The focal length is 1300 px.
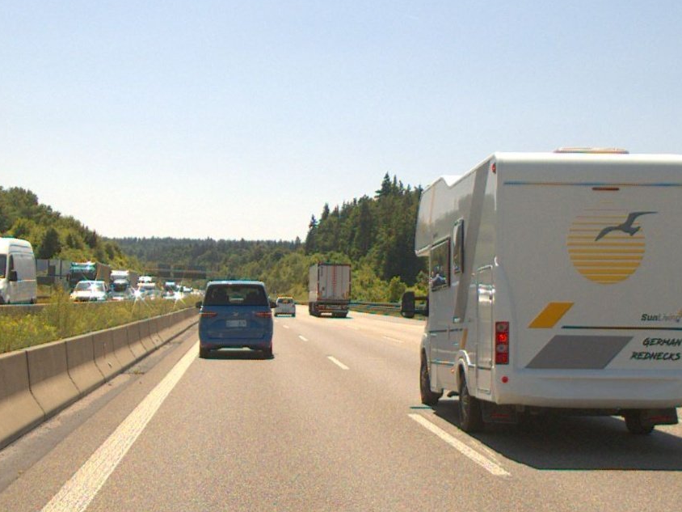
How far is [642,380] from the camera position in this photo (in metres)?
12.2

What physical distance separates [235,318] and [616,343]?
19710 millimetres

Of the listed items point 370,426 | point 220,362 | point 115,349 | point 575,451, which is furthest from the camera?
point 220,362

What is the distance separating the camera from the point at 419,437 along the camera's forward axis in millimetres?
14146

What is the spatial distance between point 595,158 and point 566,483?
3.06 metres

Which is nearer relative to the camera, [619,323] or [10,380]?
[619,323]

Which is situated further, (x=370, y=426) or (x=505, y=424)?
(x=370, y=426)

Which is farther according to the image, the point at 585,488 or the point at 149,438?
the point at 149,438

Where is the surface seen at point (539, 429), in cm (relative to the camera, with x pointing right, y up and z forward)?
(196, -164, 1305)

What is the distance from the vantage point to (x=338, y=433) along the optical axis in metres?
14.5

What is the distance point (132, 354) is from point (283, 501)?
19.7 m

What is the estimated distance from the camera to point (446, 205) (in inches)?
668

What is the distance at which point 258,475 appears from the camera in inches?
427

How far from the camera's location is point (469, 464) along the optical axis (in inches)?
471

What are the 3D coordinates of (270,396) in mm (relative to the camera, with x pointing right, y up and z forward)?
(-1058, -2002, 19398)

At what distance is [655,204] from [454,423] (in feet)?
14.6

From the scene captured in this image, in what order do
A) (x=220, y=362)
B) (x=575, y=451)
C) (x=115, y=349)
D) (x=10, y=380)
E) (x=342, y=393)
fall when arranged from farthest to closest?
1. (x=220, y=362)
2. (x=115, y=349)
3. (x=342, y=393)
4. (x=10, y=380)
5. (x=575, y=451)

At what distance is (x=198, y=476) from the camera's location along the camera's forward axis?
10.9 metres

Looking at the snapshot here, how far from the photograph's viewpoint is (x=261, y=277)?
3194cm

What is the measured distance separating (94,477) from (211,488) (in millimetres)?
1143

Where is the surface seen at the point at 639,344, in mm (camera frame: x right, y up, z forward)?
(2768, -780, 12294)

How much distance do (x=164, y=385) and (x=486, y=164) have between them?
8.94 m

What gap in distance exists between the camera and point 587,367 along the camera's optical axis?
12.2m
